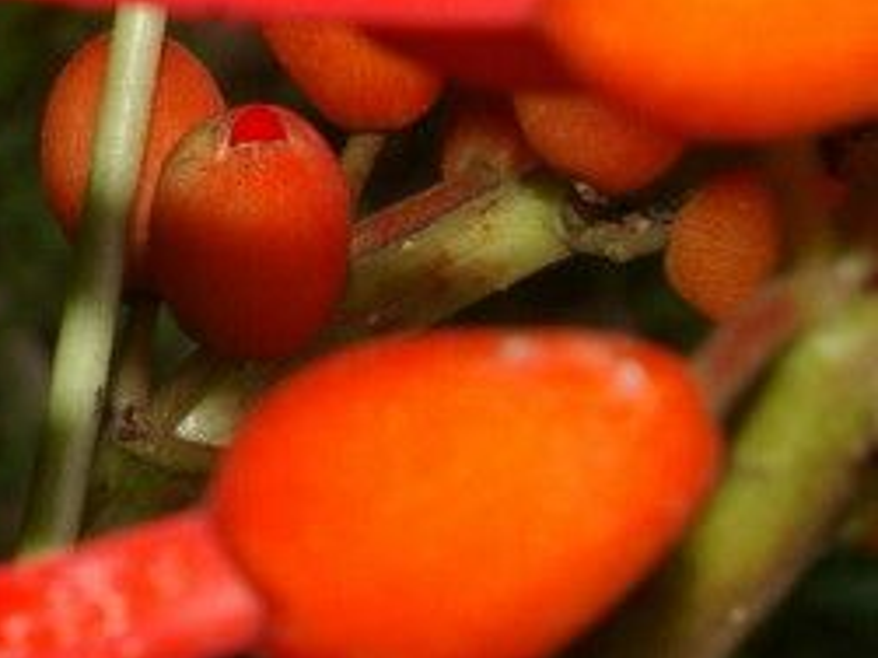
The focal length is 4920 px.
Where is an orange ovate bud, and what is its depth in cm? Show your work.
Position in the image: (456, 502)
Endpoints: (250, 575), (708, 411)
Size in pixels = sqrt((708 - 250)**2 + (575 - 411)**2) = 486 px
Actual size ~ 1.5 cm
Depth = focal length * actual size / size in pixels = 4920 * 1.5 / 486 = 15.2 cm
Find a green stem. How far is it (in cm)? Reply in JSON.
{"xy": [85, 323], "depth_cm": 21.1}
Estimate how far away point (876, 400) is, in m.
0.157
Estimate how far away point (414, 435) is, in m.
0.148
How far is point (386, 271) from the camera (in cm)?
21.4
